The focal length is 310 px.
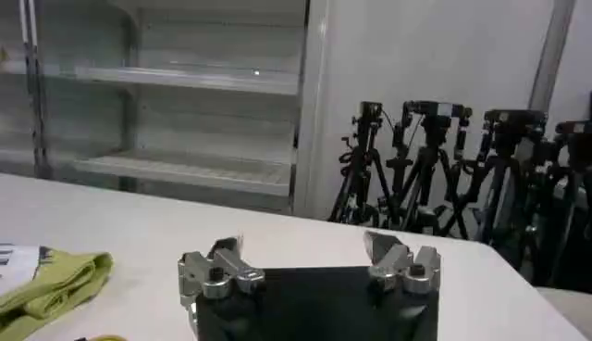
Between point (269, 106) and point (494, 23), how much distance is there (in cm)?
111.4

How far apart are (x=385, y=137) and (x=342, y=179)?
298 mm

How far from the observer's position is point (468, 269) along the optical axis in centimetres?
49.5

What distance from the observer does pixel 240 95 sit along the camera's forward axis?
4.727 feet

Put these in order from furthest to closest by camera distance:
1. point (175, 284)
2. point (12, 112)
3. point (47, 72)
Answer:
1. point (12, 112)
2. point (47, 72)
3. point (175, 284)

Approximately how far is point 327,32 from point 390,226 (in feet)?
3.15

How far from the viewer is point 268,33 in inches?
55.49

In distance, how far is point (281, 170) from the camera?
1339 mm

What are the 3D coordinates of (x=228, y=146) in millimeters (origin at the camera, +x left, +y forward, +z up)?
(344, 1494, 144)

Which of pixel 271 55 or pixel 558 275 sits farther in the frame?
pixel 271 55

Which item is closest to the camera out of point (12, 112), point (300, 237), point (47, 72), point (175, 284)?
point (175, 284)

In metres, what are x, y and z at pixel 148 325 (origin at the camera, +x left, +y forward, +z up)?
(0.156, 0.314, -0.154)

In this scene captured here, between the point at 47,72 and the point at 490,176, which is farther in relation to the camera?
the point at 490,176

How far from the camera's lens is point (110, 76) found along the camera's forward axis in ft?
3.78

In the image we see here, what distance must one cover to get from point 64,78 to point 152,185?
60.1 centimetres

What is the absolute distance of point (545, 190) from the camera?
1.11m

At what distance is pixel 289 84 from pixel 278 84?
0.04 meters

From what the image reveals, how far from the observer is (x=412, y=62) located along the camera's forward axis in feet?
4.86

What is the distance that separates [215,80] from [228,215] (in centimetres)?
64.4

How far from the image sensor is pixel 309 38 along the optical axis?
0.93 m

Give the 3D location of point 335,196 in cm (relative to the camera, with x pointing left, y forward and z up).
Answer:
(-18.7, 160.9, -10.7)

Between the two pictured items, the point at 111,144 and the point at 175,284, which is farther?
the point at 111,144

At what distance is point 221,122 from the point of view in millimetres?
1477
